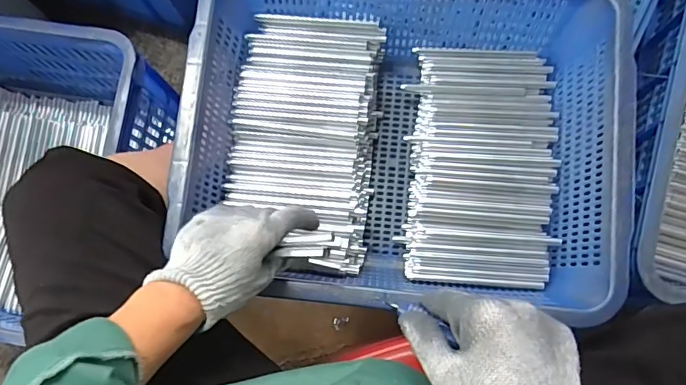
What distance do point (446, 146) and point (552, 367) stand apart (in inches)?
12.34

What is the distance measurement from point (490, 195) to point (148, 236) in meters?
0.363

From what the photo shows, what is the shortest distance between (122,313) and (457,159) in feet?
1.238

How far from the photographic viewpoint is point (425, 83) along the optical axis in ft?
1.933

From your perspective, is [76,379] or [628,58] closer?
[76,379]

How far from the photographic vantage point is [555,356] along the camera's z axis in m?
0.284

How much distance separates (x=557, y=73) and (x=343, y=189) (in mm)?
287

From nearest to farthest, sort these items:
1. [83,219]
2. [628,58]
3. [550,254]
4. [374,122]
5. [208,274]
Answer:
[208,274] → [83,219] → [628,58] → [550,254] → [374,122]

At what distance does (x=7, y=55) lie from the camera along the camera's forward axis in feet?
2.638

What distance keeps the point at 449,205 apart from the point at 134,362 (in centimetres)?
35.7

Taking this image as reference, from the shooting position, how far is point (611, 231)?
1.441 ft

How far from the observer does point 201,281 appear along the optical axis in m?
0.356

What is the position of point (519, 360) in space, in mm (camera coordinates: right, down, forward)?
(104, 99, 270)

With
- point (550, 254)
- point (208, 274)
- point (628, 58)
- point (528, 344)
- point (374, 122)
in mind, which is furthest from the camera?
point (374, 122)

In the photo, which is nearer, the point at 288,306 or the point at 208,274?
the point at 208,274

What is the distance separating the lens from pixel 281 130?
0.556m

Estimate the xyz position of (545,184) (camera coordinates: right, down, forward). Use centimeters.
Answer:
(22.8, -0.7, 53.1)

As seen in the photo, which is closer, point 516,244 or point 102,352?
point 102,352

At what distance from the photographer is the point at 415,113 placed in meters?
0.605

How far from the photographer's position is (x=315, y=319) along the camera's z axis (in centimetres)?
79.2

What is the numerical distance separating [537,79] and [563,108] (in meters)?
0.049

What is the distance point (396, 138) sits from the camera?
0.599m

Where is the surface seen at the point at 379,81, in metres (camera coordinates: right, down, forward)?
(0.046, -0.140, 0.616)
